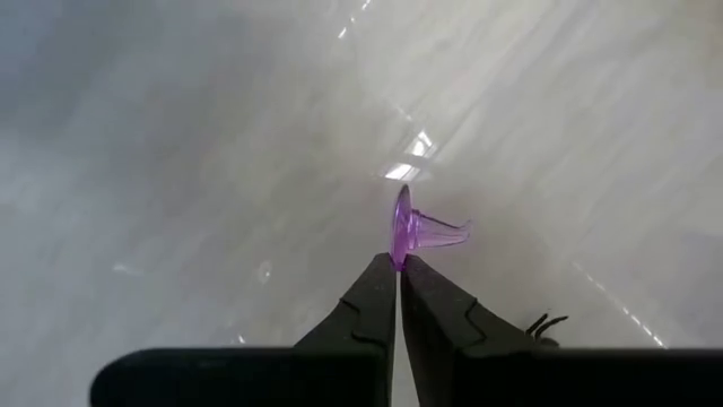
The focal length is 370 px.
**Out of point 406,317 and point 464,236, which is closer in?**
point 406,317

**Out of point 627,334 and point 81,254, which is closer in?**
point 81,254

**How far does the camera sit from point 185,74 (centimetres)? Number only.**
10.7

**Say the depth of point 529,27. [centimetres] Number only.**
11.8

